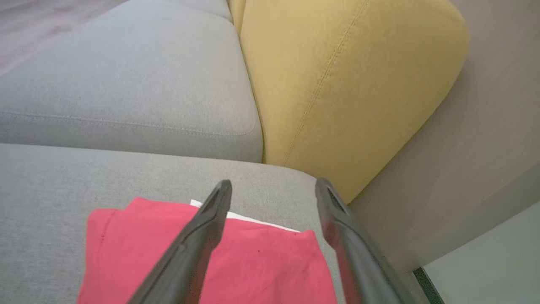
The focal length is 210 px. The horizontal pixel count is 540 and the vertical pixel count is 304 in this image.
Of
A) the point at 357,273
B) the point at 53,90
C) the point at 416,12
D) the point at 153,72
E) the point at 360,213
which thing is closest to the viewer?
the point at 357,273

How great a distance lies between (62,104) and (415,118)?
0.68 m

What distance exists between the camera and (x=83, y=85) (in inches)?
15.48

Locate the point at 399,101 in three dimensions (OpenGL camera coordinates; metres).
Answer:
(0.245, 0.127, -0.388)

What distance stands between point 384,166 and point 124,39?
31.01 inches

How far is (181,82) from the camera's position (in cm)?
49.4

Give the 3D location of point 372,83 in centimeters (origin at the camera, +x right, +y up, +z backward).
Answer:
(17.6, 14.7, -35.4)

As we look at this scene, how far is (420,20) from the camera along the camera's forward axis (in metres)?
0.30

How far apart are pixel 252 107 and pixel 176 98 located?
0.615 feet

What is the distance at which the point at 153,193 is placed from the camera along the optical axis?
0.26 m

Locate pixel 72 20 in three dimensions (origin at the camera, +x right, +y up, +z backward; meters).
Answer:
(-1.454, 1.089, -1.431)

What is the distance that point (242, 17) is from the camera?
120.4 cm

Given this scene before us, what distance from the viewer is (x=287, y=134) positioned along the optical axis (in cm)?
45.3

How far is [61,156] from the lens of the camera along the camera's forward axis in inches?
10.58

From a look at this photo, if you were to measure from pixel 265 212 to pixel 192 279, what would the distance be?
0.23 m

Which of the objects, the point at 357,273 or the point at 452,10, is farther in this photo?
the point at 452,10

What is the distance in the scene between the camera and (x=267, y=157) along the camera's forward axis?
1.703 ft

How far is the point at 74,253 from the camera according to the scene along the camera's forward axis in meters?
0.18

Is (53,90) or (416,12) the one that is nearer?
(416,12)

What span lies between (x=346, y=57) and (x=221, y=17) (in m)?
1.13

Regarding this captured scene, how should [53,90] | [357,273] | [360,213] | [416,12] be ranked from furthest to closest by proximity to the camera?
[360,213] → [53,90] → [416,12] → [357,273]

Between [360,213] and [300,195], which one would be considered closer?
[300,195]

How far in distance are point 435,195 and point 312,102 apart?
1.132 ft
